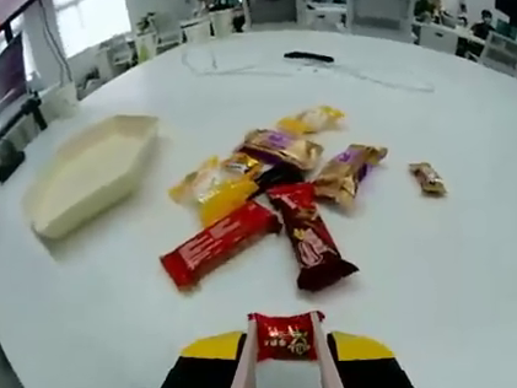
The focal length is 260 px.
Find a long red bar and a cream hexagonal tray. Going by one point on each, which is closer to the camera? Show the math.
Long red bar: pixel (219, 243), depth ~ 16.9 cm
Cream hexagonal tray: pixel (87, 173), depth ~ 25.9 cm
Comparison: 16.9 < 25.9
Closer to the camera: long red bar
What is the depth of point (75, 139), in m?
0.280
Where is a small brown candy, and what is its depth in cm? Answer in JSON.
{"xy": [425, 177], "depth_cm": 21.4}
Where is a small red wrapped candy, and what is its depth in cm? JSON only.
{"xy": [285, 337], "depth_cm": 13.1}
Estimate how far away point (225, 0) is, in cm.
277.8
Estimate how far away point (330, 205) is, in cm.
20.6
